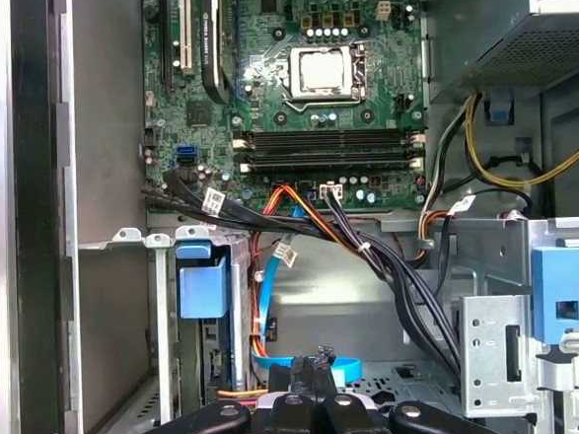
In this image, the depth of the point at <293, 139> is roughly 33 centimeters.
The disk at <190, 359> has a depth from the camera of 21 centimeters.
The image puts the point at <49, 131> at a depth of 19 centimeters.
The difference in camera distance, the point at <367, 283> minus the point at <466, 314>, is 17 centimeters.
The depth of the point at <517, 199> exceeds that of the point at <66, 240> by 16 centimeters.
